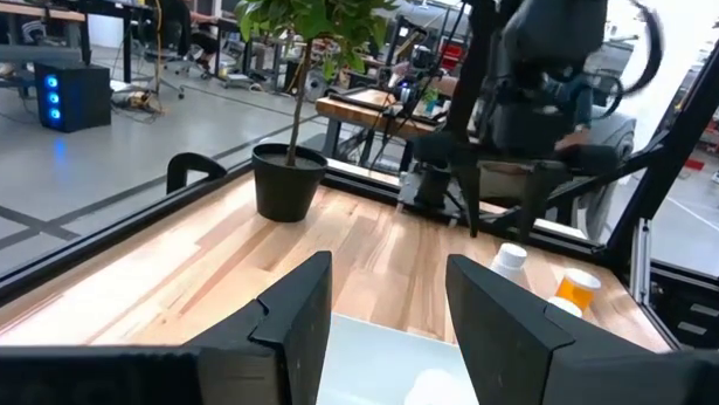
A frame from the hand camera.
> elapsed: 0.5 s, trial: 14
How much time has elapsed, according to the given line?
0.5 s
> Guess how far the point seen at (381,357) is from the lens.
Somewhere near 31.2 cm.
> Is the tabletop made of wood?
Yes, it is.
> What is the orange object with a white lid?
It is a pill bottle.
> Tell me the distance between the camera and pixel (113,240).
It's roughly 45.6 cm from the lens.
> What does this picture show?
A gripper's two dark fingers reach over a wooden work table holding a potted plant and some small bottles, with a robot arm and a busy workshop behind.
